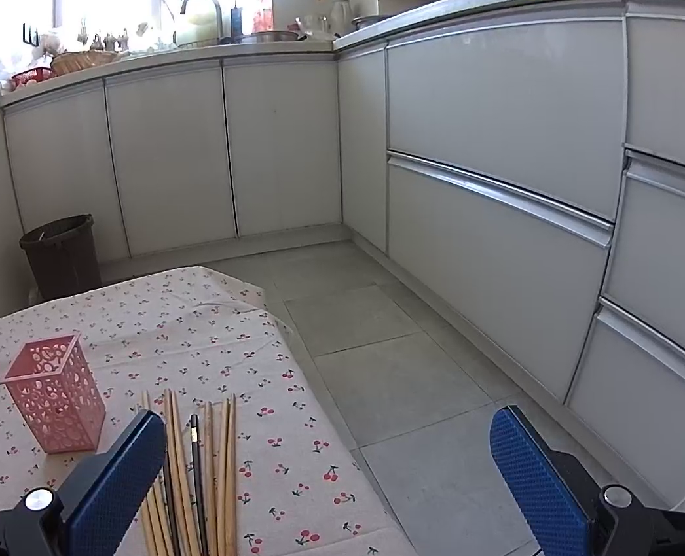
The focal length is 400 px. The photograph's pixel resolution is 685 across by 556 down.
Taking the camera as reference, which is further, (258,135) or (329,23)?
(329,23)

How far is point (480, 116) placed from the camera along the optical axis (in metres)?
0.71

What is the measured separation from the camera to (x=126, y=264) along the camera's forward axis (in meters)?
1.33

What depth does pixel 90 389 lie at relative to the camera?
1.177 feet

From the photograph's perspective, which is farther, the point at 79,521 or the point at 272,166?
the point at 272,166

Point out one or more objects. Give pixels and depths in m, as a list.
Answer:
- holder [56, 397]: 0.297 m

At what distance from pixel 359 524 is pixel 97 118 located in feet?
4.54

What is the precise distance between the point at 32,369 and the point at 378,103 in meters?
1.07

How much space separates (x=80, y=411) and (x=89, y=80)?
121.8 cm

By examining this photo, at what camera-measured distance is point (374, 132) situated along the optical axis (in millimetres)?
1159

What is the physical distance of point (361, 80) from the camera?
1.17 metres

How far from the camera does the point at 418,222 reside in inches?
40.51

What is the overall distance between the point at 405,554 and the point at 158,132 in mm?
1357

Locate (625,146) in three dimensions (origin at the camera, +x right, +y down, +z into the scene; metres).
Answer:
(0.379, -0.181, 0.423)

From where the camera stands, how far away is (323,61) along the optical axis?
4.258ft

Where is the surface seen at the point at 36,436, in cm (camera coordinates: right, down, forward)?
(-31.8, 16.0, 30.6)

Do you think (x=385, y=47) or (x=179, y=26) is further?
(x=179, y=26)

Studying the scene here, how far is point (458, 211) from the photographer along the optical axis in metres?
0.86
